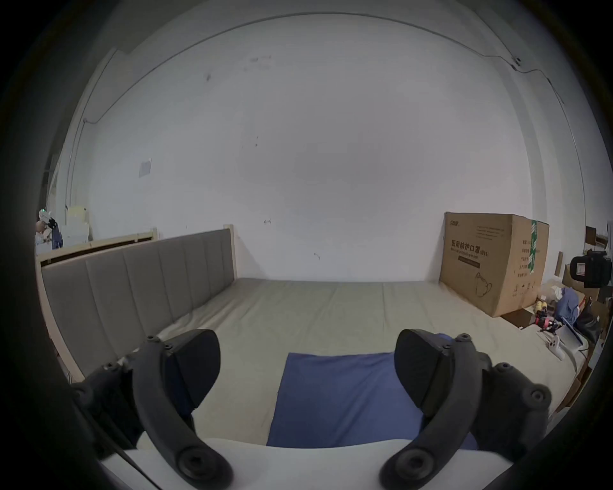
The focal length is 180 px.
So is the surface at (364,379) further from the camera than 30 cm, would you say? Write 1 for yes and 0 for no.
1
How far is the surface at (399,371) to the surface at (374,248)? No need to be exact.
114 cm
Work out how far the surface at (251,90) is from the camera's viewpoint. No need to be exact.
103 cm
Tell me the distance between the camera and the surface at (403,278). No need to be exact.
115 cm
Need to know if the surface at (399,371) is further from the camera than the surface at (279,231). Write 1 for yes and 0 for no.
0
What's the z-distance of the surface at (364,192) from the camera? No need to be exact.
109 cm
If you measured straight from the surface at (251,90) to the surface at (364,192) with a ruler, what would you get? No need to be exact.
120 cm
What's the depth to the surface at (374,248)? No need to be exact.
114 cm
